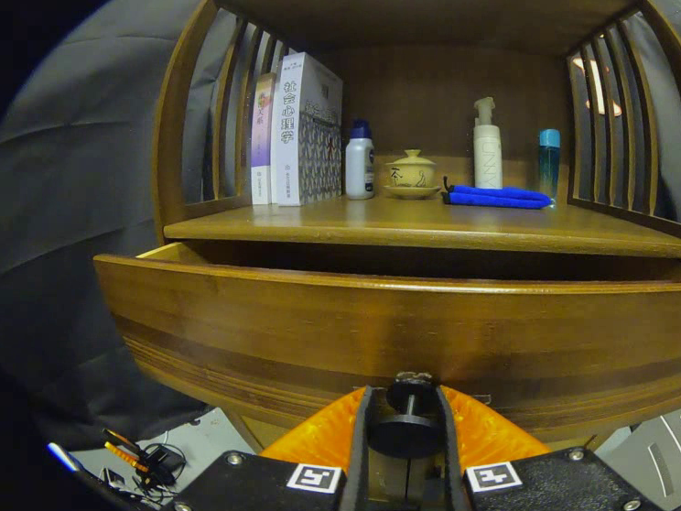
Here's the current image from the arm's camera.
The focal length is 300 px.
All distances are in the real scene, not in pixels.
Find the distance between point column 252, row 337 and point column 241, row 138.
348 mm
What's the length of the vector from point column 328, row 111 to point column 296, row 189?
172 mm
What's the camera's distance to point column 260, row 310?
154 mm
Distance between point column 504, row 437 and point column 271, row 351 please
129 mm
I need to know which of point column 271, row 351 and point column 296, row 189 is farther from the camera.
point column 296, row 189
Which is at less depth: point column 328, row 111 or point column 504, row 437?
point column 504, row 437
Guess how far point column 252, row 337 is from the lens.
162 mm
